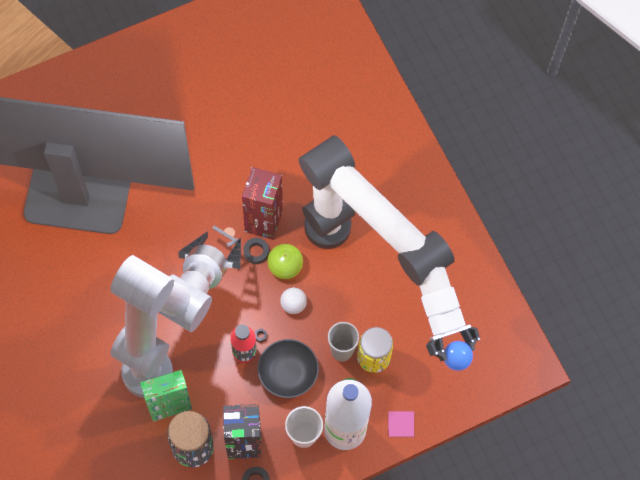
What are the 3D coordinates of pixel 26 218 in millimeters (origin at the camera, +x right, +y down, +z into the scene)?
(-646, -47, 3270)

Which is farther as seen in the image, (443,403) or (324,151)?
(443,403)

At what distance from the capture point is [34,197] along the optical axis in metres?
3.29

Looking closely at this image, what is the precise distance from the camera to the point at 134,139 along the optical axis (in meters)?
2.97

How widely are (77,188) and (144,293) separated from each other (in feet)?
1.81

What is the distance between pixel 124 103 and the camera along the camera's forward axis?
3384 millimetres

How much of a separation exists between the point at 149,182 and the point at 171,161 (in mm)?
143

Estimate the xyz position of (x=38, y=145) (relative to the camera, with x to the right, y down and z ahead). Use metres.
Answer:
(-0.581, -0.195, 3.065)

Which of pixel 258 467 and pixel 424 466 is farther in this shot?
pixel 424 466

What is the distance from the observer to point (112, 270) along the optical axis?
10.634ft

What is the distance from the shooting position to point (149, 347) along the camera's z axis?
9.602ft

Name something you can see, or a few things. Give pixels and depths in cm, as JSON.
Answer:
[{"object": "cup", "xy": [343, 340], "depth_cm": 318.2}, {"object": "jar", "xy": [190, 439], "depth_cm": 295.9}]

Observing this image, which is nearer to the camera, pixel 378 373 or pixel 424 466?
pixel 378 373

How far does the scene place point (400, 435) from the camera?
312.0cm

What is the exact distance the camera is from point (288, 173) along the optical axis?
333.0 centimetres

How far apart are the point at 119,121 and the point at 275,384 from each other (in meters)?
0.66

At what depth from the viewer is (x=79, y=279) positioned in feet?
10.61

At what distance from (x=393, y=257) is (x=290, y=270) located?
239 mm
